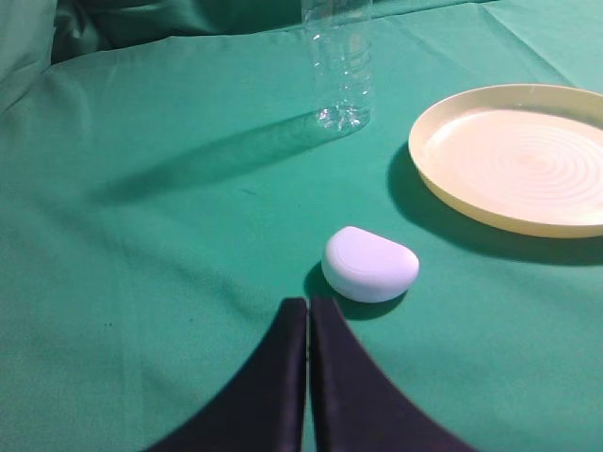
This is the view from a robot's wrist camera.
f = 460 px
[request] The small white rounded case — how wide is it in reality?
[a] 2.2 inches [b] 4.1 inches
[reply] a
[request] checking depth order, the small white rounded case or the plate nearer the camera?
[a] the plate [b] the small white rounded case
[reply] b
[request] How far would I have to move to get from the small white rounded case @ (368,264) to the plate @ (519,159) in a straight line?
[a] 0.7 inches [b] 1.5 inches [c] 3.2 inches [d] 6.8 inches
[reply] d
